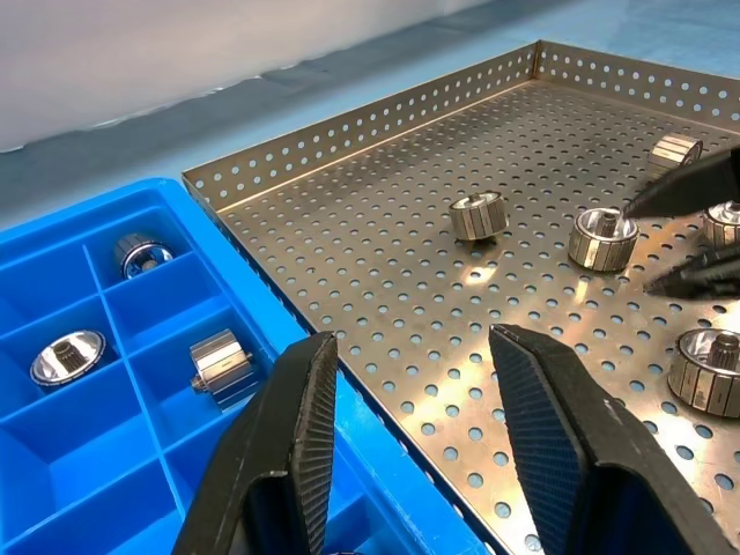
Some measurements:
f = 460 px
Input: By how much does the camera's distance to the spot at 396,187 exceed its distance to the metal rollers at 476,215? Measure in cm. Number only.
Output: 9.3
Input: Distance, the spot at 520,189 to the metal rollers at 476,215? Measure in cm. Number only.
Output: 9.3
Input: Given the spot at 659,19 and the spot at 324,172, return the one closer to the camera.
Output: spot at 324,172
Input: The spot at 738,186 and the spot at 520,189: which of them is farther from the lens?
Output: spot at 520,189
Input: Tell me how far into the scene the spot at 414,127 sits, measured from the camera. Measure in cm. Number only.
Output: 47.9
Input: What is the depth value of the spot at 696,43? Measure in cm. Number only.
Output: 58.6
